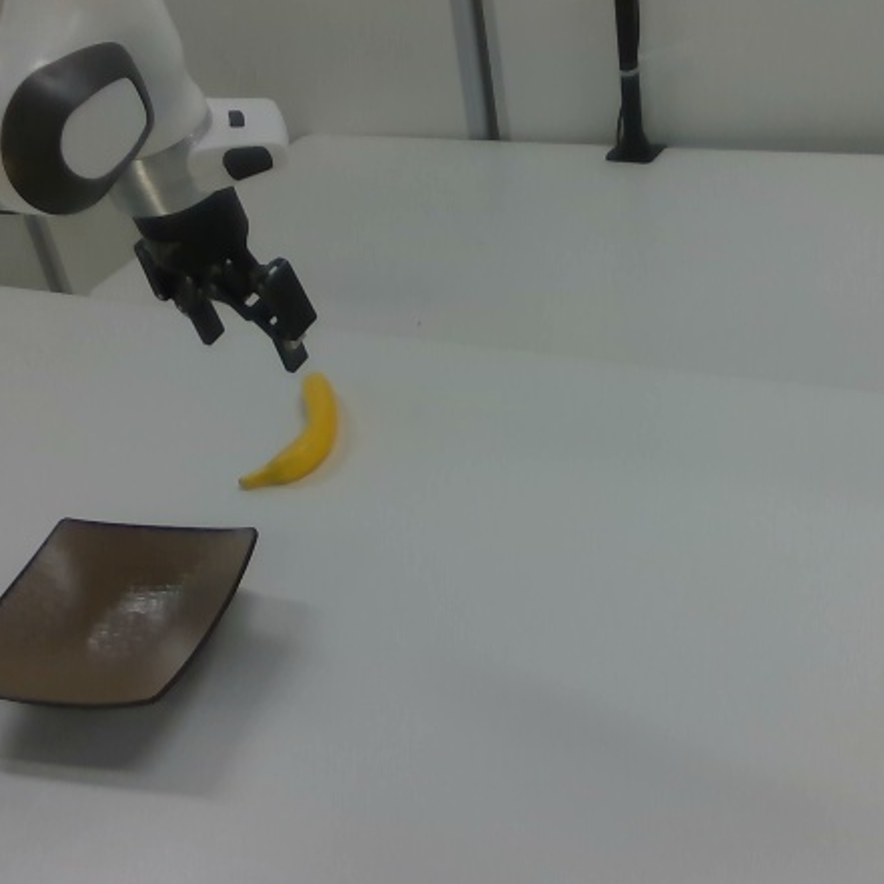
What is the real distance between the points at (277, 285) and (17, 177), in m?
0.22
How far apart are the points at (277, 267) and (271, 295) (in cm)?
2.1
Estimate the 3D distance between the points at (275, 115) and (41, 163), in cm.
19.6
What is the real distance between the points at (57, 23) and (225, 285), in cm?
24.2
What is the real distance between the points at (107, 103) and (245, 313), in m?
0.23
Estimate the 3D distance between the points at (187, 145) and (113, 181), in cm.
7.8
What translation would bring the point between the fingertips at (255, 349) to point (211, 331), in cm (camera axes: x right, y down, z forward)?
-3.9, -1.6, 1.6
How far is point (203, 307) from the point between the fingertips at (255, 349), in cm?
5.5
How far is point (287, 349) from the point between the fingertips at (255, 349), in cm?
5.6
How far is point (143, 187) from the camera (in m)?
0.82
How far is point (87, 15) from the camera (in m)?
0.73
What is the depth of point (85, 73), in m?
0.72
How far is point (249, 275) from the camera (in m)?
0.90
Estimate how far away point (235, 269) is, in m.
0.89
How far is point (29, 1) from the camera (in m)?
0.72
